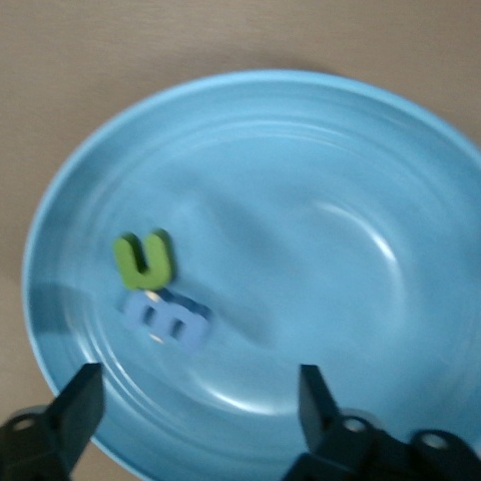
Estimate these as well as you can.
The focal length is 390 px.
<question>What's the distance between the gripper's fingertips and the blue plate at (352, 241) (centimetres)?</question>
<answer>approximately 8.9 centimetres</answer>
